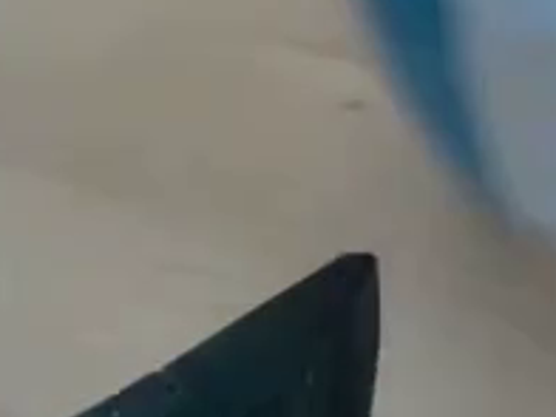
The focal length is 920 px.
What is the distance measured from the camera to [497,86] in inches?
4.26

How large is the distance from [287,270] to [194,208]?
1.08 inches

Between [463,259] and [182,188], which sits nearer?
[463,259]

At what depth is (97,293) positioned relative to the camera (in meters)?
0.202

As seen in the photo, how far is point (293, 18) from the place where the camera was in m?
0.229

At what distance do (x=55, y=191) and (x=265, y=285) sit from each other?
0.056 metres

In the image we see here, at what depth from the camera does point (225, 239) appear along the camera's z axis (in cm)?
20.0

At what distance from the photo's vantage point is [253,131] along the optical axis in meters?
0.213

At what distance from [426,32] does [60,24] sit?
15.7 centimetres

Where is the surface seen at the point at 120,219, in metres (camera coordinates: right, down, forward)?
(-0.032, 0.002, 0.211)

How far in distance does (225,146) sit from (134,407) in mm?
143

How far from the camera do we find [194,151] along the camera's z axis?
0.215 metres

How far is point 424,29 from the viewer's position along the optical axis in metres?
0.111

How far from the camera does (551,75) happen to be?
0.102 m

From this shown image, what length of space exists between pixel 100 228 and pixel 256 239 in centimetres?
3.5

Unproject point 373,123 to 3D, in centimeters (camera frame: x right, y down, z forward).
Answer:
(2.1, -1.9, 20.5)

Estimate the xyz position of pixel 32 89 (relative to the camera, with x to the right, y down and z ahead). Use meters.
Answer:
(-0.056, -0.029, 0.239)

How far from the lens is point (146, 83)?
23.0 cm

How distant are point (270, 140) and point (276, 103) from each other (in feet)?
0.034
